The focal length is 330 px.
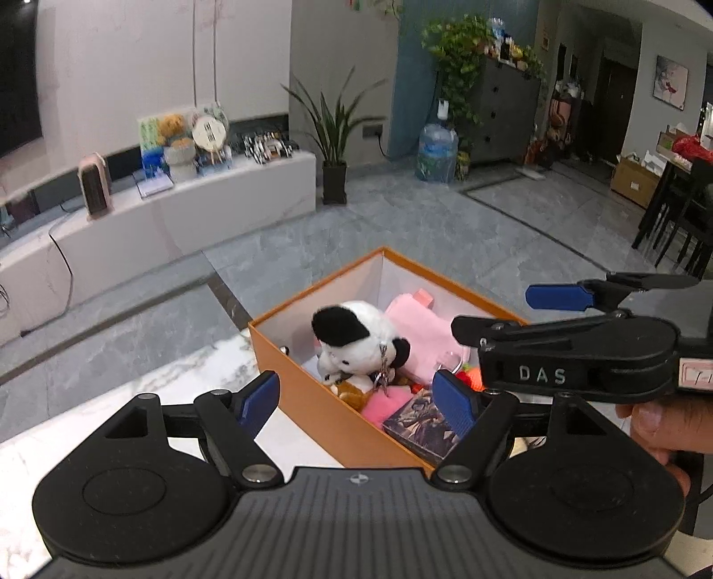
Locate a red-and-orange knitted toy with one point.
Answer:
(468, 372)

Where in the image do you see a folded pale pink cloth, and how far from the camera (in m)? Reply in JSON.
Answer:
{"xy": [424, 329], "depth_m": 0.392}

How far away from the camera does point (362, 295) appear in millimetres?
444

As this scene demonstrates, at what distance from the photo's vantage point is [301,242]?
1.421m

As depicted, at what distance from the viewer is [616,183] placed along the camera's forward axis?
2.846 meters

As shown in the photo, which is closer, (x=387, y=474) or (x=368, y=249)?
(x=387, y=474)

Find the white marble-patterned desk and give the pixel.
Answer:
(133, 392)

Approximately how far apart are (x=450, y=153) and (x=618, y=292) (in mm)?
2067

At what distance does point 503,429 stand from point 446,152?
7.089 ft

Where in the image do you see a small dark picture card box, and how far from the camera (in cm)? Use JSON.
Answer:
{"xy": [421, 427], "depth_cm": 26.4}

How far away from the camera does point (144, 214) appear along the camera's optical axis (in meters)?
1.062

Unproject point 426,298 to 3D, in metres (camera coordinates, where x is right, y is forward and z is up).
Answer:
(0.085, 0.407, -0.001)

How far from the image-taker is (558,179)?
275.1cm

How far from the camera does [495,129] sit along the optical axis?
2240mm

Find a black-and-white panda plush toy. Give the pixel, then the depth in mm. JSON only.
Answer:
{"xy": [356, 343], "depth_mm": 294}

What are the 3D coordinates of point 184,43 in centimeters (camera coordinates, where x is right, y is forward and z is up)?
(-73.8, 95.4, 107.9)

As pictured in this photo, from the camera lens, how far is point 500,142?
2.388 m

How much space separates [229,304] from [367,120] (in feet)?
3.274

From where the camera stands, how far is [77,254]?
0.923 metres

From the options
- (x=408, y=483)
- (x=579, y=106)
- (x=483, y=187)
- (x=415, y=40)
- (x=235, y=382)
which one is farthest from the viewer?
(x=579, y=106)

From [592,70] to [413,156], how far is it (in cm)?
431.6

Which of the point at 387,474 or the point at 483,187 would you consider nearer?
the point at 387,474
